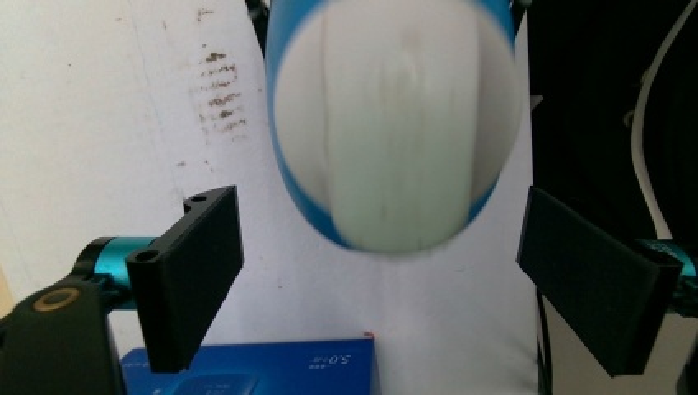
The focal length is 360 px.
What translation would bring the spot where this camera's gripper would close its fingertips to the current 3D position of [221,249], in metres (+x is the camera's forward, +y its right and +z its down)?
(-0.020, -0.043, 0.007)

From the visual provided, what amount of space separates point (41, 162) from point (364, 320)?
0.324m

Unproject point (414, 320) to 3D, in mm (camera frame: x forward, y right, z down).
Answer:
(313, 59, 109)

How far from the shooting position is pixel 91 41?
0.292m

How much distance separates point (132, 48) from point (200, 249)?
285mm

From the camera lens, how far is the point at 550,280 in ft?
0.302

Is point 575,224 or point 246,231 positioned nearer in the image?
point 575,224

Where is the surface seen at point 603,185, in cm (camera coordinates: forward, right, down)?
(35.5, 25.7, -1.1)

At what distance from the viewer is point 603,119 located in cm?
34.8

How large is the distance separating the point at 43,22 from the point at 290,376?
355mm

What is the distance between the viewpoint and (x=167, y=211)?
12.44 inches

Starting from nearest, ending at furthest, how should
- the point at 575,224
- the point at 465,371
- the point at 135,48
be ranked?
the point at 575,224, the point at 135,48, the point at 465,371

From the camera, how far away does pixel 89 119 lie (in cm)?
30.6

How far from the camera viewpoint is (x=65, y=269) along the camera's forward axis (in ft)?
1.116

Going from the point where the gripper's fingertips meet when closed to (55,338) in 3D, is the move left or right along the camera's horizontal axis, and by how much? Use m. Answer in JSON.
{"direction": "left", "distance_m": 0.055}

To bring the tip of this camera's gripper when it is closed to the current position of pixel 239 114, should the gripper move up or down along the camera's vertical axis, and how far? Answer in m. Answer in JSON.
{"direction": "up", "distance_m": 0.074}

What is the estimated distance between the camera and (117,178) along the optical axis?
0.314 meters

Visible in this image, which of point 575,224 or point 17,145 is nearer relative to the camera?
point 575,224

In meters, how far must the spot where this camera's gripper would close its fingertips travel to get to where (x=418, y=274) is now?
0.207

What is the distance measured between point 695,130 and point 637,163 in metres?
0.050

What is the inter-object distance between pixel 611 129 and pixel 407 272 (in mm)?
252

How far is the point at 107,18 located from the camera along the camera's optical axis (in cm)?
28.7

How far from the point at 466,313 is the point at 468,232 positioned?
0.073 meters

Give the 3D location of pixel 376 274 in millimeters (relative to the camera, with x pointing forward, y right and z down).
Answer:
(308, 25, 67)

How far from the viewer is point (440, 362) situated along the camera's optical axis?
318 mm

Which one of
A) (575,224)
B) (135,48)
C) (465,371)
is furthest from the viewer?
(465,371)
